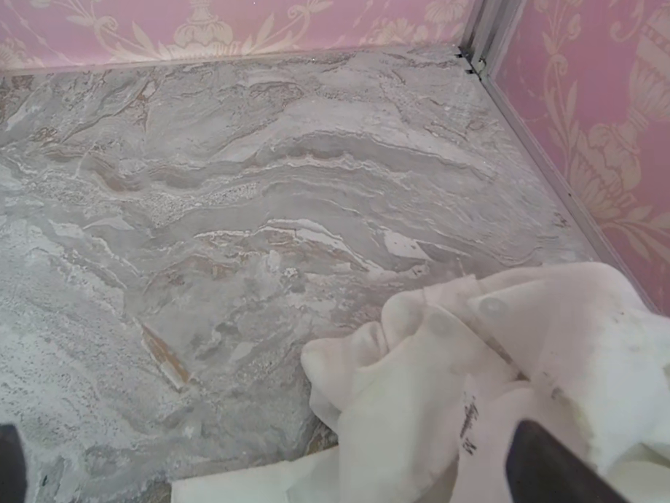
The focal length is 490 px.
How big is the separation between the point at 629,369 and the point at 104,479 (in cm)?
25.1

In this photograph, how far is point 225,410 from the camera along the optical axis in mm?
303

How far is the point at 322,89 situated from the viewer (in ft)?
1.58

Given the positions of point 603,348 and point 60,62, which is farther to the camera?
point 60,62

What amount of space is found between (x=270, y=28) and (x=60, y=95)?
9.11 inches

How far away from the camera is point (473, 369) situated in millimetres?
261

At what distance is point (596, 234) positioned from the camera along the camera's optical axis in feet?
1.59

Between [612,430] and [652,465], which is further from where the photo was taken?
[652,465]

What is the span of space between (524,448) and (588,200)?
452mm

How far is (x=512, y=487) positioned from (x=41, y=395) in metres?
0.28

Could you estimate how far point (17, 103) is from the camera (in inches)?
16.43

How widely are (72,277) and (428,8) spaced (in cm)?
45.6

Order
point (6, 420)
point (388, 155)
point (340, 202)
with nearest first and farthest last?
point (6, 420), point (340, 202), point (388, 155)

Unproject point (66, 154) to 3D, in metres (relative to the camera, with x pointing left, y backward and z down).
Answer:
(0.235, -0.392, -0.078)

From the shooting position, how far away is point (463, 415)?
25.1cm

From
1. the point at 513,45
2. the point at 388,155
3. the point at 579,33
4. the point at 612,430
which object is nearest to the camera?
the point at 612,430

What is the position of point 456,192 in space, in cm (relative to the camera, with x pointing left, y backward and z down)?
(-9.7, -42.7, -4.9)

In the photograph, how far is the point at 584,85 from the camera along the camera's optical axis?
18.81 inches

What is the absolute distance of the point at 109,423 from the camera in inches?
11.30

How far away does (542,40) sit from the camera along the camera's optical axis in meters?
0.52

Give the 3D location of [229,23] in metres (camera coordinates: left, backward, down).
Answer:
(0.114, -0.491, -0.230)

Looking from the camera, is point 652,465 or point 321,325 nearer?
point 652,465

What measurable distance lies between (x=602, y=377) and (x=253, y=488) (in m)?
0.18
